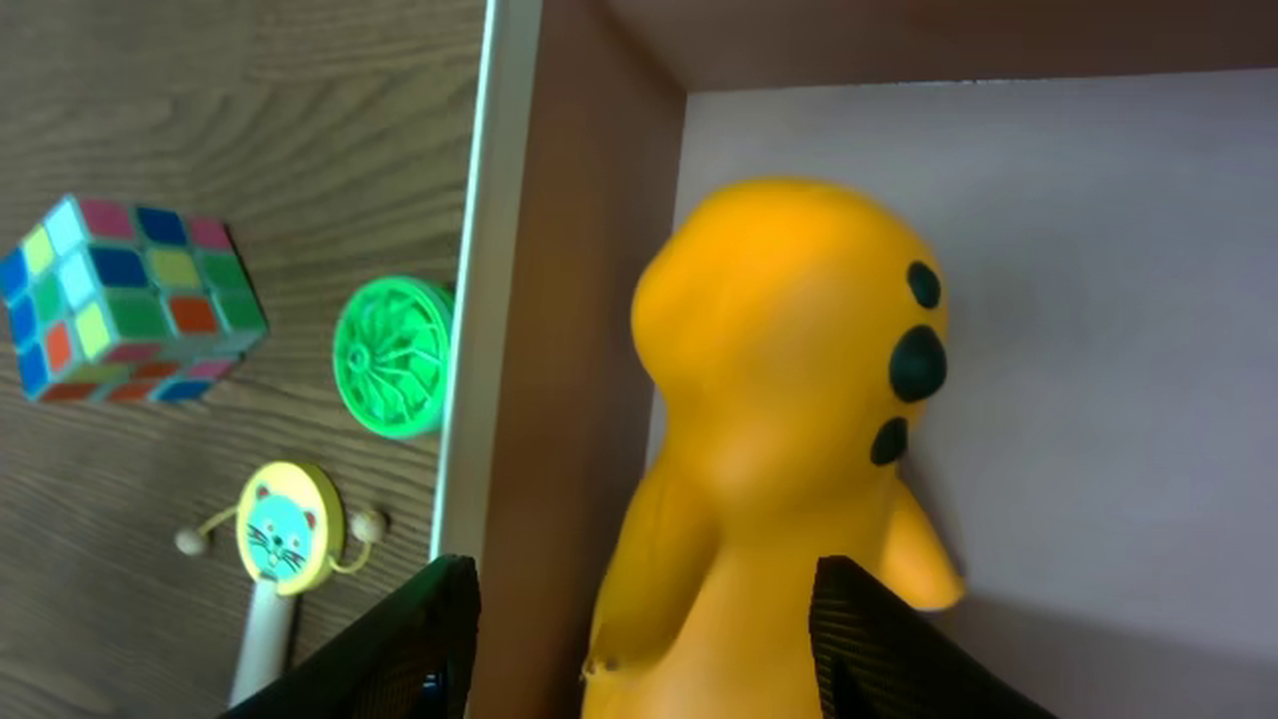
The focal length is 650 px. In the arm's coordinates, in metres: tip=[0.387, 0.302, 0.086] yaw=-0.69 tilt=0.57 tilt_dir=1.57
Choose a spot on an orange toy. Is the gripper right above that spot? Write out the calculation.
Orange toy: at (789, 422)
Going straight down, the gripper lands at: (680, 553)
Error right in the image ≈ 0.017 m
Error up in the image ≈ 0.023 m
Image right, in the arm's axes = (cos(yaw), sin(yaw)) = (cos(-0.69), sin(-0.69)) = (0.771, -0.637)
Image up, in the arm's axes = (-sin(yaw), cos(yaw)) = (0.637, 0.771)
Move = error right × image right + error up × image up = 0.017 × (0.771, -0.637) + 0.023 × (0.637, 0.771) = (0.028, 0.007) m
Target = tip + move = (0.387, 0.302) + (0.028, 0.007) = (0.415, 0.309) m
Length of the move = √(0.028² + 0.007²) = 0.029 m
Lined up (within 0.02 m)? 0.029 ≥ 0.02, so no
